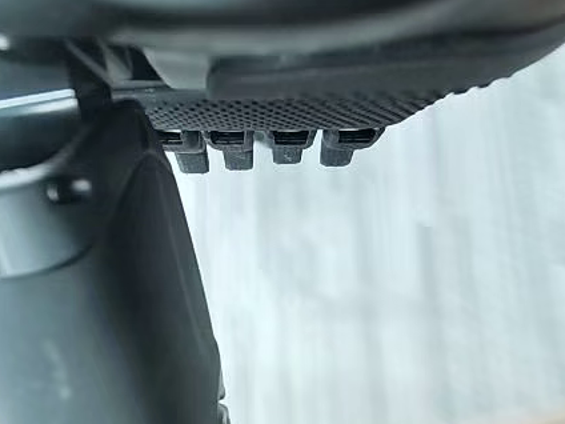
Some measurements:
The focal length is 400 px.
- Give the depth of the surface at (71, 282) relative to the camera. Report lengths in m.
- About 0.048 m from the camera.
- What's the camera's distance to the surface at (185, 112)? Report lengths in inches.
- Estimated at 3.1 in.
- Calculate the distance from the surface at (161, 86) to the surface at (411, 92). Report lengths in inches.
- Approximately 1.6 in.
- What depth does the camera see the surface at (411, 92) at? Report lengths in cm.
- Looks like 6.7 cm.
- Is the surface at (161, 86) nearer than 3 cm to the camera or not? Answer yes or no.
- No
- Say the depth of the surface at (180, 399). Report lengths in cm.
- I'd say 6.1 cm.
